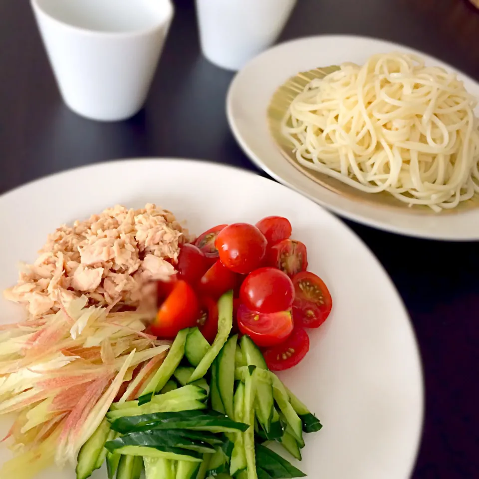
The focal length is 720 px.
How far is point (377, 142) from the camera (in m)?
0.442
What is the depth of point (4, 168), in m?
0.400
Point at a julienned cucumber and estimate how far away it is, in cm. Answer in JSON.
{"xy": [261, 386], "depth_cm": 30.1}
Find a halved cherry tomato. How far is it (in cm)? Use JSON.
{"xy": [176, 311], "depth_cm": 32.4}
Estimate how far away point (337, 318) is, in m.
0.339
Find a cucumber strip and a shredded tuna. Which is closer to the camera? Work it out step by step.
Cucumber strip: pixel (178, 421), depth ≈ 28.7 cm
Shredded tuna: pixel (102, 261), depth ≈ 32.8 cm
Comparison: 28.7 < 32.8
Closer to the camera: cucumber strip
